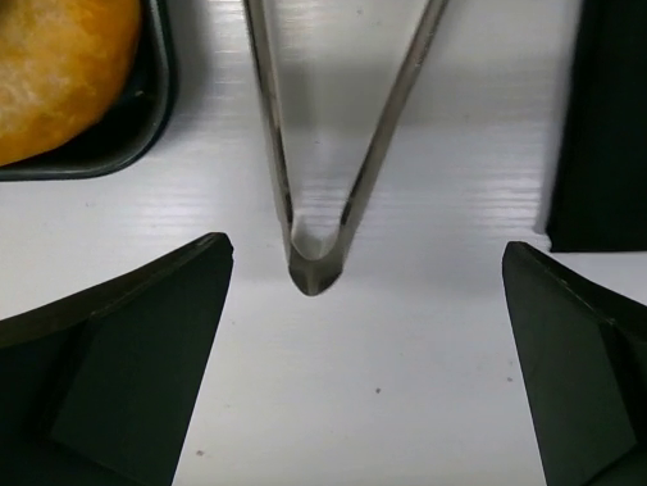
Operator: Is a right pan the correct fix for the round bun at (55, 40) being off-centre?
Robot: no
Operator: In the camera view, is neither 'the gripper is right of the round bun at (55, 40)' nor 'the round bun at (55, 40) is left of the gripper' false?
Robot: yes
